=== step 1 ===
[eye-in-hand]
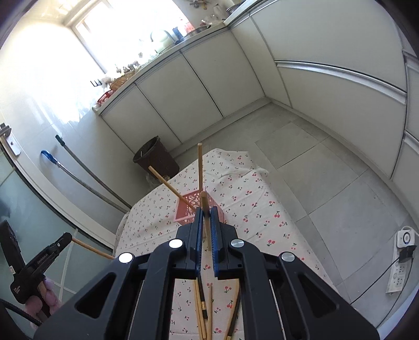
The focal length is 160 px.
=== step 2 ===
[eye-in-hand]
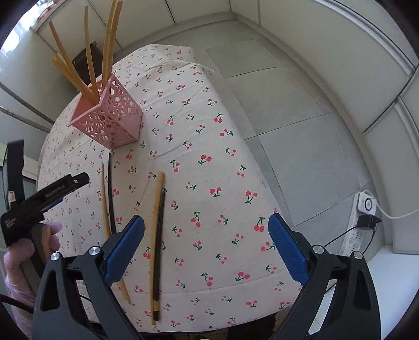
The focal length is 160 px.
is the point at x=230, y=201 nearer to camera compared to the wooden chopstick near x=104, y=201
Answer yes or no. yes
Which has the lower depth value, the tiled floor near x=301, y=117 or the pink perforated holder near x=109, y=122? pink perforated holder
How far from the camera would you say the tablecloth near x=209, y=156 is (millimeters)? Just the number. 210
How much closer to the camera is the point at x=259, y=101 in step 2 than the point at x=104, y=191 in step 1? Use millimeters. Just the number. 299
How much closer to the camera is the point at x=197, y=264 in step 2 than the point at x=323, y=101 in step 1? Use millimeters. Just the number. 339
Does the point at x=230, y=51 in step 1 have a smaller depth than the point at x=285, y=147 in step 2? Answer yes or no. no
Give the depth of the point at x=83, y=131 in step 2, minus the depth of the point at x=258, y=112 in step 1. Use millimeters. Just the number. -1034
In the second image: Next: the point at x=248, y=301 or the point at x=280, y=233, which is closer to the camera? point at x=280, y=233
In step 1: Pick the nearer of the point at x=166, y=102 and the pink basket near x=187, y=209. pink basket near x=187, y=209
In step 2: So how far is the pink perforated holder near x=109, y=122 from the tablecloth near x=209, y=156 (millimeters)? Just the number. 147
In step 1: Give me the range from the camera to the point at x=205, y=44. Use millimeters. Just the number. 878
